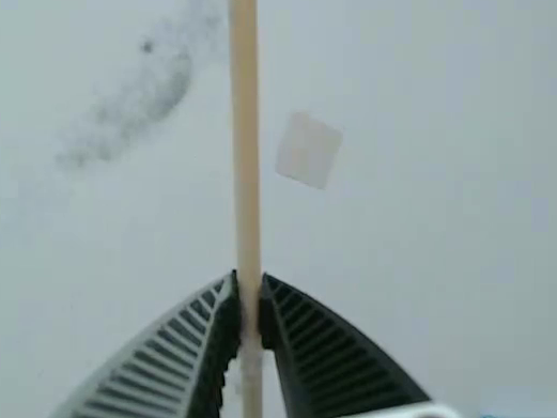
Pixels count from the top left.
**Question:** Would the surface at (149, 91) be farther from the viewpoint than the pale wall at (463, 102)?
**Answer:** No

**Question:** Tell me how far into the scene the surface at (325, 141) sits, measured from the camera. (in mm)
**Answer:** 406 millimeters

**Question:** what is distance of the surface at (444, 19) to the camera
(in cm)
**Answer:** 38.4 centimeters

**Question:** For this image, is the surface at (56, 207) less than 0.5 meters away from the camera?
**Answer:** Yes

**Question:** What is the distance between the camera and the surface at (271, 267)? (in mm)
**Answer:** 426 millimeters

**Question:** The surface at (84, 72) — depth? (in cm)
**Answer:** 33.0 centimeters

